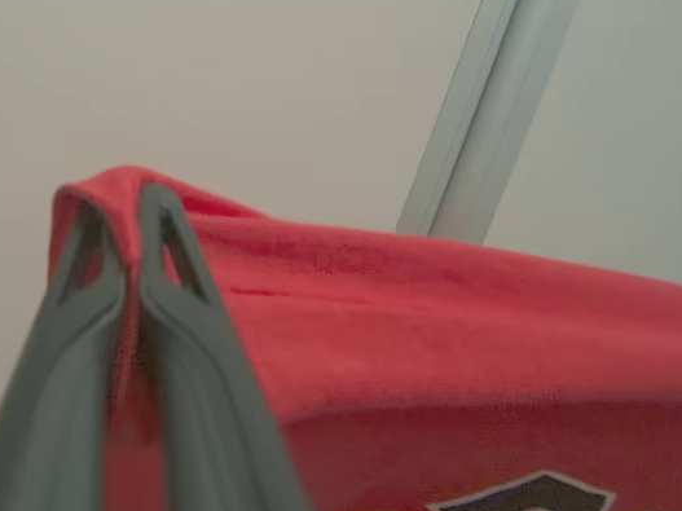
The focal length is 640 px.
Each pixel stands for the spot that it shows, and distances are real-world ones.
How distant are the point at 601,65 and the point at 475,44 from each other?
0.100m

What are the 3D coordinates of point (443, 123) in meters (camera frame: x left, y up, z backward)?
(-0.065, 0.087, -0.442)

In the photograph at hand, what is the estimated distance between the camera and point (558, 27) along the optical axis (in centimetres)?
46.8

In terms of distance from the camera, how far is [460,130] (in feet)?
1.475

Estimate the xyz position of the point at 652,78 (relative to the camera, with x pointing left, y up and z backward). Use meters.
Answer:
(-0.214, 0.127, -0.507)

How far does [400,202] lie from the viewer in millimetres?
444

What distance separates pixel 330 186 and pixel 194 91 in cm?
10.9

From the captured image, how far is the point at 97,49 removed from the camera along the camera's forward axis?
32.8cm

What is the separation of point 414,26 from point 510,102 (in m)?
0.092

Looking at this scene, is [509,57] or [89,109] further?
[509,57]

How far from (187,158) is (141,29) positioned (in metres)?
0.082

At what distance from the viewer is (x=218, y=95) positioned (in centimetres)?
36.7

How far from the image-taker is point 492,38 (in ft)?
1.457

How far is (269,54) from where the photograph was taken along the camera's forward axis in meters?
0.375

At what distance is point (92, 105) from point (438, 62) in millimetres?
224

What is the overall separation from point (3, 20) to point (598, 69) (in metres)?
0.398

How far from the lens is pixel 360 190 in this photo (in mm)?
428

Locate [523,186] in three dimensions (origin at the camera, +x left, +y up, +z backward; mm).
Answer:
(-121, 49, -486)

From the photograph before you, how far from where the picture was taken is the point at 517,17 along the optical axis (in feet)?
1.484
